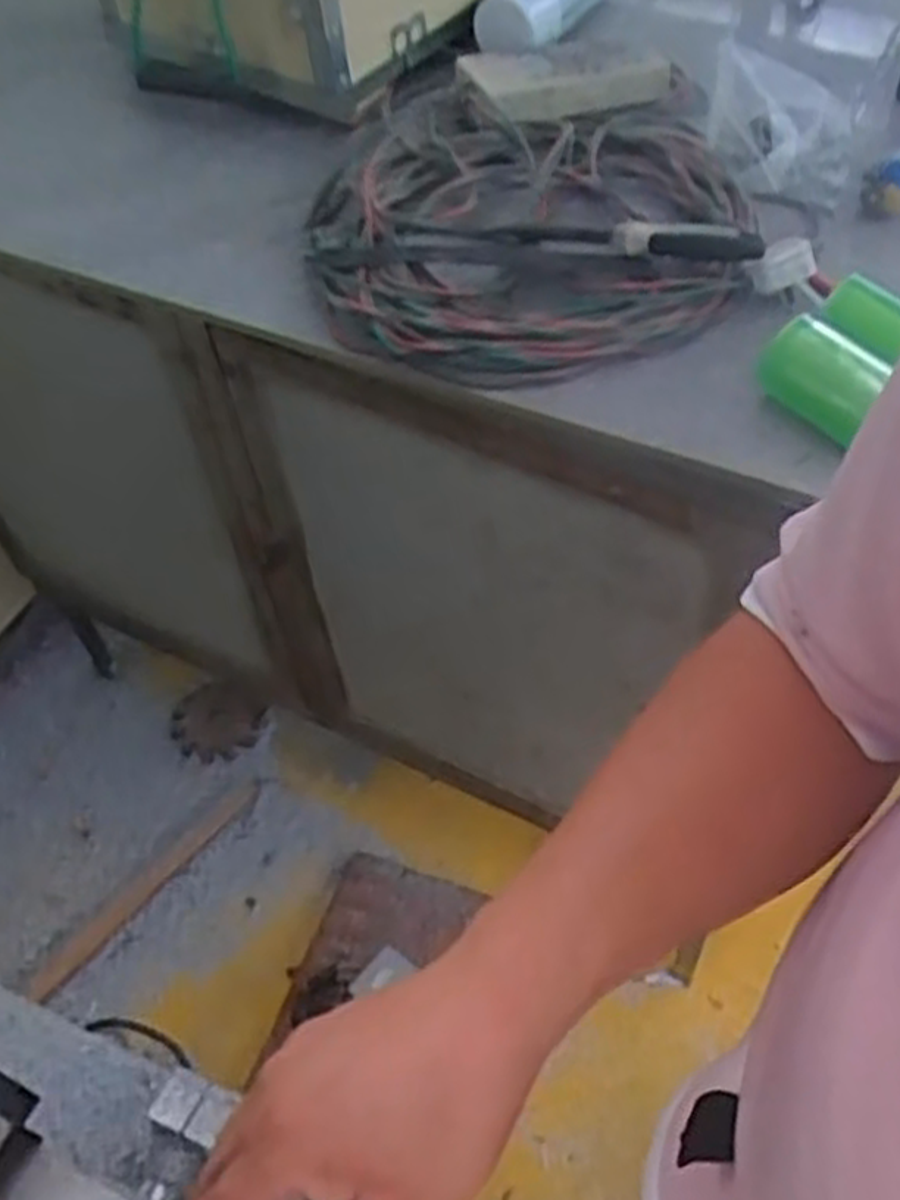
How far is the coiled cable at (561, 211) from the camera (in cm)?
83.9
